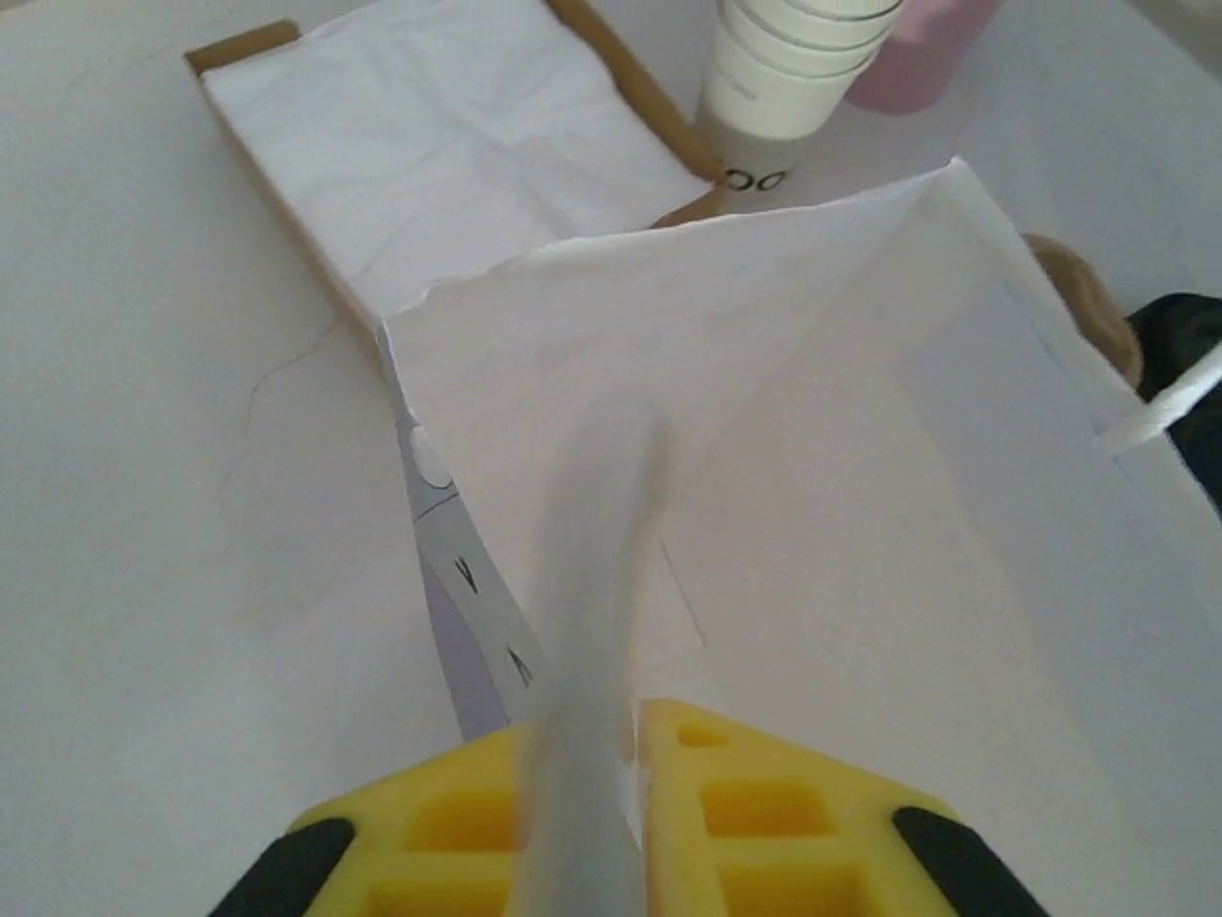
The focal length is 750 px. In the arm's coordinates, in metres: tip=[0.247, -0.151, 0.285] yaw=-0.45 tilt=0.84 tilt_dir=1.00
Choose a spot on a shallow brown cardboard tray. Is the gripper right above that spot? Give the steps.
Shallow brown cardboard tray: at (642, 94)
Going straight down, the gripper lands at: (542, 752)
Error right in the image ≈ 0.043 m
Error up in the image ≈ 0.345 m
Image right, in the arm's axes = (cos(yaw), sin(yaw)) = (cos(-0.45), sin(-0.45)) = (0.900, -0.435)
Image up, in the arm's axes = (-sin(yaw), cos(yaw)) = (0.435, 0.900)
Move = error right × image right + error up × image up = 0.043 × (0.900, -0.435) + 0.345 × (0.435, 0.900) = (0.189, 0.292) m
Goal = tip + move = (0.247, -0.151) + (0.189, 0.292) = (0.436, 0.141) m
Length of the move = √(0.189² + 0.292²) = 0.348 m
Lined up (within 0.02 m)? 0.348 ≥ 0.02, so no
